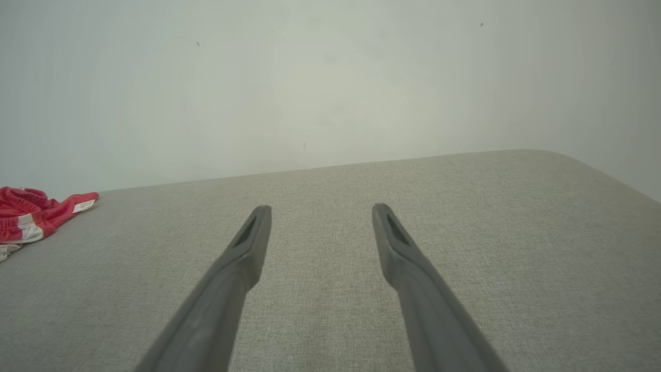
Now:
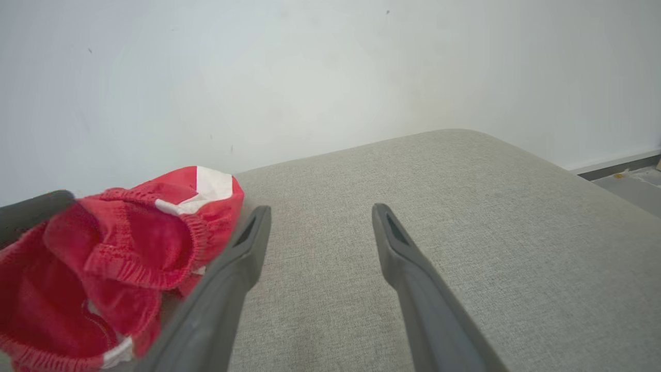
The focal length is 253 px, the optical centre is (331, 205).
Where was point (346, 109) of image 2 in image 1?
[423, 118]
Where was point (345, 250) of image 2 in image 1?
[438, 256]
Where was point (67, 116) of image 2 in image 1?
[171, 103]
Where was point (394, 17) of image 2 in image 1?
[488, 29]
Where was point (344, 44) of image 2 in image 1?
[431, 54]
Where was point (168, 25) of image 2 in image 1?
[270, 28]
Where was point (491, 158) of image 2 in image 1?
[589, 184]
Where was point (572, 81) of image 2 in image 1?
out of view
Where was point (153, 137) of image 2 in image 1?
[240, 129]
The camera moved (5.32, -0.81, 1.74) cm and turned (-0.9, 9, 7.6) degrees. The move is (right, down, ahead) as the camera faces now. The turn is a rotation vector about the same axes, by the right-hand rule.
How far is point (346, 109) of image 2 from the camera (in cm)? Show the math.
Match in image 1: (423, 118)
Lens distortion: small
Corrected for the turn = (423, 118) rotated by (0.9, -9, -7.6) degrees = (369, 109)
Disparity in x = 369 − 346 = 23 px
Pixels from centre = 369 − 331 = 38 px
Depth = (focal length × move right − pixels from centre × move ahead) / disparity = (253 × 5.32 − 38 × 1.74) / 23 = (1345.96 − 66.12) / 23 = 1279.84 / 23 = 55.6 cm
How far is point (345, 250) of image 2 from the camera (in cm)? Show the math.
Match in image 1: (438, 256)
Lens distortion: small
Corrected for the turn = (438, 256) rotated by (0.9, -9, -7.6) degrees = (399, 238)
Disparity in x = 399 − 345 = 54 px
Pixels from centre = 399 − 331 = 68 px
Depth = (focal length × move right − pixels from centre × move ahead) / disparity = (253 × 5.32 − 68 × 1.74) / 54 = (1345.96 − 118.32) / 54 = 1227.64 / 54 = 22.7 cm
